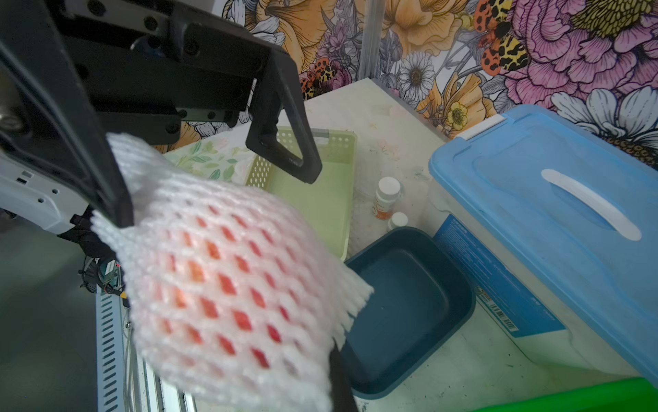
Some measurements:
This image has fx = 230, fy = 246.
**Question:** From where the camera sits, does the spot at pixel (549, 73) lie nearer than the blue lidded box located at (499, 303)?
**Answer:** Nope.

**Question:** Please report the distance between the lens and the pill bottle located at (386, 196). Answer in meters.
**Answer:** 0.436

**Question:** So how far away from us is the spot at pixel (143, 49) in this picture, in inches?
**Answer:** 4.7

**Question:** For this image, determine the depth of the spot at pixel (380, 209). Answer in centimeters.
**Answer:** 47.2

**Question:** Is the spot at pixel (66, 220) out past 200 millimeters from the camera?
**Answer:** Yep.

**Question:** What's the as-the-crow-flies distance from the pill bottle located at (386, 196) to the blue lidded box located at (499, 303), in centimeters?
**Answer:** 23.4

